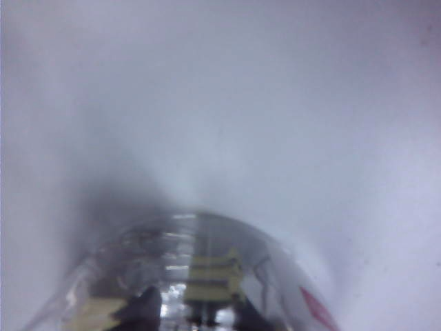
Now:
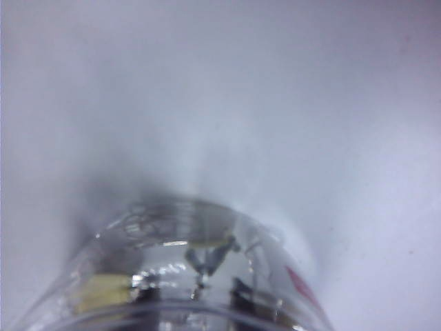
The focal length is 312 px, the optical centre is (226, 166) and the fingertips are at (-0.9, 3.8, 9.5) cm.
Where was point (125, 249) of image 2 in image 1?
[123, 268]
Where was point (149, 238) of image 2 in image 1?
[147, 256]
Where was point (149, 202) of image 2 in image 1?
[146, 215]
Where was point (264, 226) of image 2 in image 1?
[274, 238]
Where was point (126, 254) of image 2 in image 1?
[124, 274]
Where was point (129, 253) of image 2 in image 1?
[127, 273]
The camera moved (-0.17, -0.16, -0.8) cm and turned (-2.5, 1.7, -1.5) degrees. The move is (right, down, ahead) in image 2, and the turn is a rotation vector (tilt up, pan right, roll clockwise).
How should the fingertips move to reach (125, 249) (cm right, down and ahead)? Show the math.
Match in image 1: (123, 268)
Lens distortion: small
With the camera's turn undone = (123, 268) rotated by (2.5, -1.7, 1.5) degrees = (112, 251)
Disparity in x = 112 - 125 = -13 px
Pixels from centre = 112 - 226 = -114 px
Depth = (focal length · move right - pixels from centre · move ahead) / disparity = (312 · (-0.17) - (-114) · (-0.8)) / (-13) = (-53.04 - 91.2) / (-13) = -144.24 / (-13) = 11.1 cm
Right of the camera = (x - centre x) · depth / focal length = (125 - 226) · 11.1 / 312 = -3.6 cm
Down from the camera = (y - centre y) · depth / focal length = (249 - 166) · 11.1 / 312 = 3.0 cm
Offset = (right, down, depth) - fingertips = (-3.6, 3.0, 11.1) - (-0.9, 3.8, 9.5) = (-2.7, -0.8, 1.6) cm
Is that point where the fingertips would close? no
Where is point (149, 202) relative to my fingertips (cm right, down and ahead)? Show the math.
Match in image 1: (146, 215)
Lens distortion: small, but the parallax is too slight for a reliable depth
Depth ≈ 11.4 cm
Right of the camera = (x - centre x) · depth / focal length = (149 - 226) · 11.4 / 312 = -2.8 cm
Down from the camera = (y - centre y) · depth / focal length = (202 - 166) · 11.4 / 312 = 1.3 cm
Offset = (right, down, depth) - fingertips = (-2.8, 1.3, 11.4) - (-0.9, 3.8, 9.5) = (-1.9, -2.5, 1.9) cm
Is that point where the fingertips would close? no
